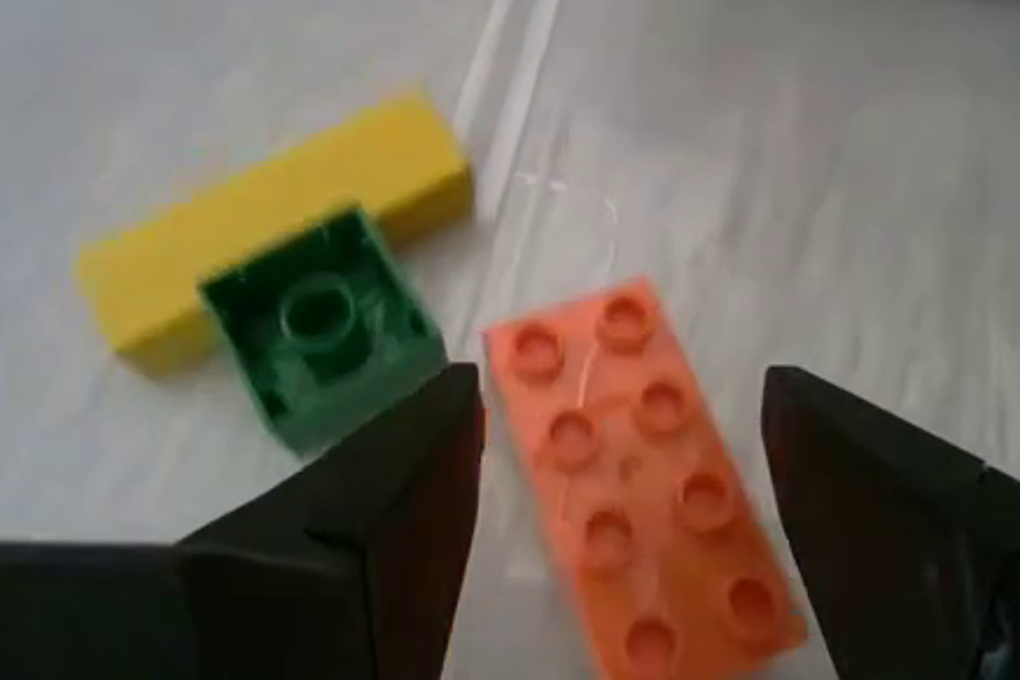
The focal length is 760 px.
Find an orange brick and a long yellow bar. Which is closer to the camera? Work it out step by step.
Orange brick: at (638, 480), depth ~ 11.8 cm
Long yellow bar: at (260, 223), depth ~ 14.2 cm
Comparison: 11.8 < 14.2
Closer: orange brick
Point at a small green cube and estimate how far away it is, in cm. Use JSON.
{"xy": [323, 330], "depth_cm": 13.6}
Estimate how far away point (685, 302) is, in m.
0.157
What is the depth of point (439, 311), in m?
0.155
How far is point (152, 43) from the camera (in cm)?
18.6
